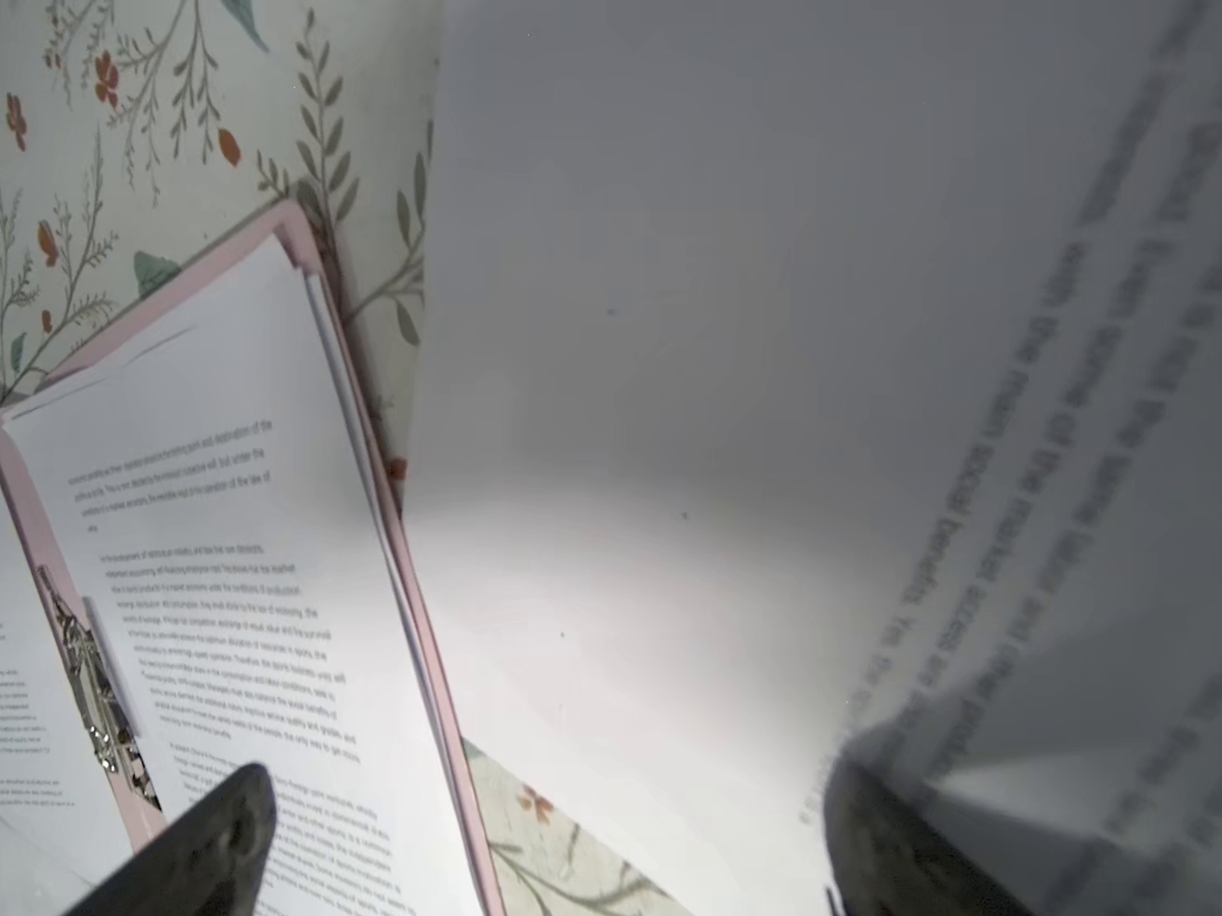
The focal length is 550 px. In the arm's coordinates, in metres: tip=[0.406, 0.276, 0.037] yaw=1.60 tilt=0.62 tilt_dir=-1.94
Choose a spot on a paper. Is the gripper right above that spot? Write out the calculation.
Paper: at (901, 299)
Going straight down, the gripper lands at: (617, 711)
Gap right in the image ≈ 0.041 m
Gap up in the image ≈ 0.076 m
Image right, in the arm's axes = (cos(yaw), sin(yaw)) = (cos(1.60), sin(1.60)) = (-0.029, 1.000)
Image up, in the arm's axes = (-sin(yaw), cos(yaw)) = (-1.000, -0.029)
Move = gap right × image right + gap up × image up = 0.041 × (-0.029, 1.000) + 0.076 × (-1.000, -0.029) = (-0.077, 0.039) m
Target = tip + move = (0.406, 0.276) + (-0.077, 0.039) = (0.329, 0.315) m
Distance to move = √((-0.077)² + 0.039²) = 0.086 m
Lined up (within 0.02 m)? 0.086 ≥ 0.02, so no
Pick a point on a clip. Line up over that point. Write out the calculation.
Clip: at (112, 734)
Going straight down, the gripper lands at: (617, 711)
Gap right in the image ≈ -0.254 m
Gap up in the image ≈ -0.100 m
Image right, in the arm's axes = (cos(yaw), sin(yaw)) = (cos(1.60), sin(1.60)) = (-0.029, 1.000)
Image up, in the arm's axes = (-sin(yaw), cos(yaw)) = (-1.000, -0.029)
Move = gap right × image right + gap up × image up = -0.254 × (-0.029, 1.000) + (-0.100) × (-1.000, -0.029) = (0.107, -0.251) m
Target = tip + move = (0.406, 0.276) + (0.107, -0.251) = (0.513, 0.025) m
Distance to move = √(0.107² + (-0.251)²) = 0.273 m
Lined up before the move (within 0.02 m)? 0.273 ≥ 0.02, so no
